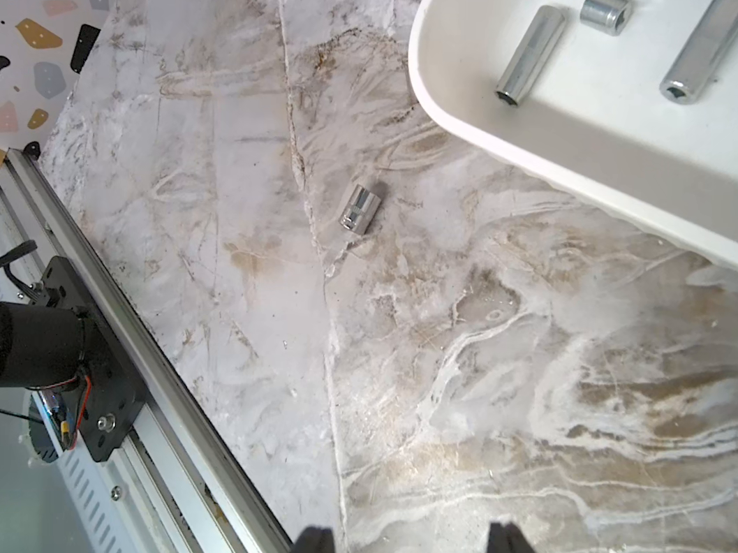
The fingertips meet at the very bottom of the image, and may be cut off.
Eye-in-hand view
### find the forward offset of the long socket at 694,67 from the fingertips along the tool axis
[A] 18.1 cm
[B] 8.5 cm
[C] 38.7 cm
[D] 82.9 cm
[A] 18.1 cm

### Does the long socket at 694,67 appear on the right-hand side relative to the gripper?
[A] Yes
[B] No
[A] Yes

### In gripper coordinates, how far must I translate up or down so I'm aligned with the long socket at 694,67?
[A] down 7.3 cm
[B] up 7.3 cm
[B] up 7.3 cm

